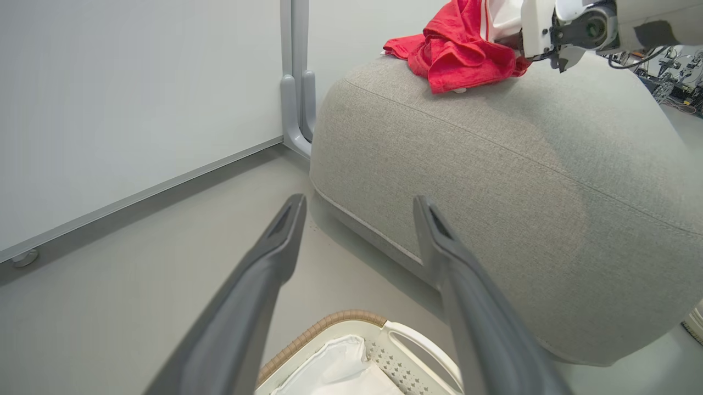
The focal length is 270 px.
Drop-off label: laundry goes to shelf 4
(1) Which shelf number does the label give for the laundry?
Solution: The label says shelf 4.
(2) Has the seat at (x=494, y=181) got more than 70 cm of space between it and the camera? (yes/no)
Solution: No.
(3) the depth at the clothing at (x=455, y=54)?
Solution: Around 34.4 cm.
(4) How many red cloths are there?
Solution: One
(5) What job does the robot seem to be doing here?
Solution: Picking up laundry
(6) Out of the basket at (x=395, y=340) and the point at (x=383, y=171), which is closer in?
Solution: The basket at (x=395, y=340).
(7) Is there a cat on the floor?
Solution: No, there isn't
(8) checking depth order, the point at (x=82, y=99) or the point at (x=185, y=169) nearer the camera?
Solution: The point at (x=82, y=99).
